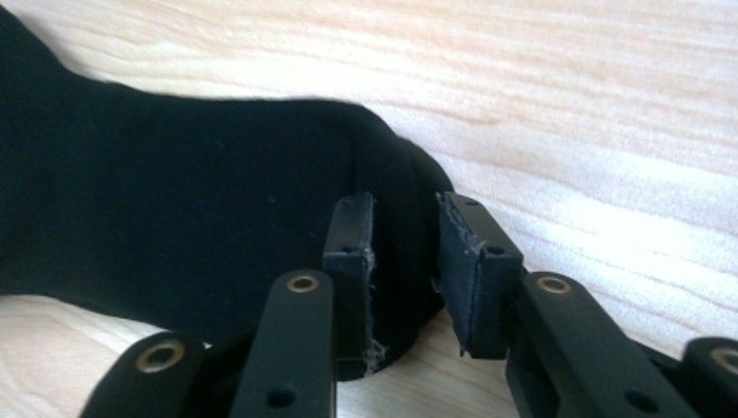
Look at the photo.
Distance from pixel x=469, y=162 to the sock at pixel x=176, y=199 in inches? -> Straight line: 3.9 inches.
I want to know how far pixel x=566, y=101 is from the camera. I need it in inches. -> Around 5.2 inches.
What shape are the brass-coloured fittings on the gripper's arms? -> Round, like rings
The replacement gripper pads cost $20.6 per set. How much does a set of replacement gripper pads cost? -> $20.6 per set
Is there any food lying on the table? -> No, there isn't any food on the table.
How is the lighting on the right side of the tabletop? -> Bright, with a pale glare
